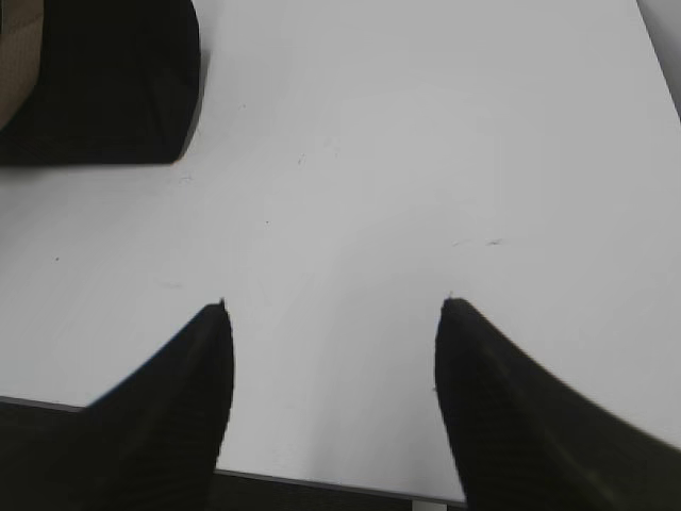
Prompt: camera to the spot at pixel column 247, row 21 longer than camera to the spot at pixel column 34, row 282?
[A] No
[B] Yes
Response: [B] Yes

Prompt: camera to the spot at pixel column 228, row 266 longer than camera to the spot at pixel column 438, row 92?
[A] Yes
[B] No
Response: [B] No

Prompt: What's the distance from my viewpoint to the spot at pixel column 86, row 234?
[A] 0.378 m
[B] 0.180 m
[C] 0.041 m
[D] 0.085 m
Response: [A] 0.378 m

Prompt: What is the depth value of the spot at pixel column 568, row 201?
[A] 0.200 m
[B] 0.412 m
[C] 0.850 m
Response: [B] 0.412 m

